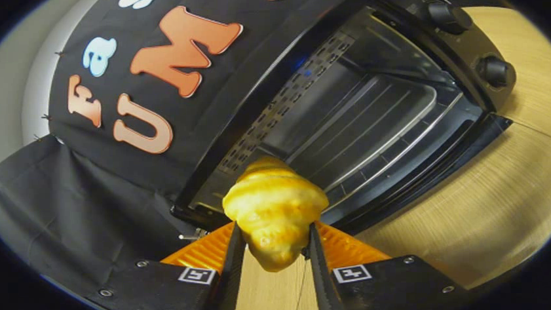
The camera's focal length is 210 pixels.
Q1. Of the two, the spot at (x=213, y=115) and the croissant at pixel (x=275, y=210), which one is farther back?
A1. the spot at (x=213, y=115)

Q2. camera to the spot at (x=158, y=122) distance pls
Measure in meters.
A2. approx. 0.706 m

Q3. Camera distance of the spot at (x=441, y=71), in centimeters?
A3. approx. 13.5 cm

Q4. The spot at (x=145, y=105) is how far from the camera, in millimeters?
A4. approx. 665 mm

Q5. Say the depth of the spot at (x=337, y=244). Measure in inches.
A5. approx. 4.4 in

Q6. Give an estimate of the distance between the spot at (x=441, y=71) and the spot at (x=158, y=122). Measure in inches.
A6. approx. 32.8 in

